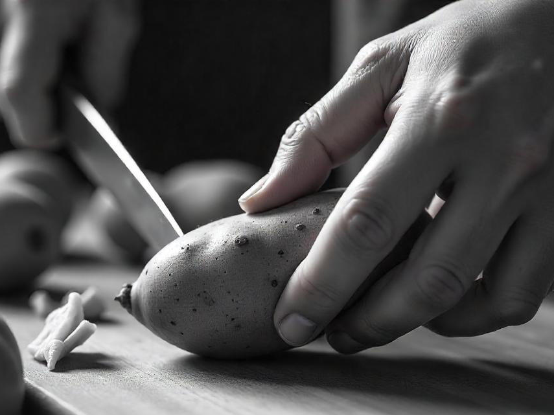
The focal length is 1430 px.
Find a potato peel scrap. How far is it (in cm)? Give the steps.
Location: (61, 331)
Edge pixels: (41, 360), (82, 299)
Size in the image = sqrt((82 - 41)**2 + (360 - 299)**2) = 73 px
Actual size ~ 3.0 cm
Depth = focal length * actual size / size in the image = 1430 * 3.0 / 73 = 58.8 cm
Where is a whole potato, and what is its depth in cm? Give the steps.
Location: (236, 279)
Edge pixels: (140, 320), (424, 213)
Size in the image = sqrt((424 - 140)**2 + (320 - 213)**2) = 303 px
Actual size ~ 11.9 cm
Depth = focal length * actual size / size in the image = 1430 * 11.9 / 303 = 56.2 cm
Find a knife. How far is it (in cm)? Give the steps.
Location: (114, 168)
Edge pixels: (59, 90), (170, 241)
Size in the image = sqrt((170 - 59)**2 + (241 - 90)**2) = 187 px
Actual size ~ 9.2 cm
Depth = focal length * actual size / size in the image = 1430 * 9.2 / 187 = 70.4 cm
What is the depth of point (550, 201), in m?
0.53
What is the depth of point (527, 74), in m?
0.53
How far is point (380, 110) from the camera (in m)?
0.56
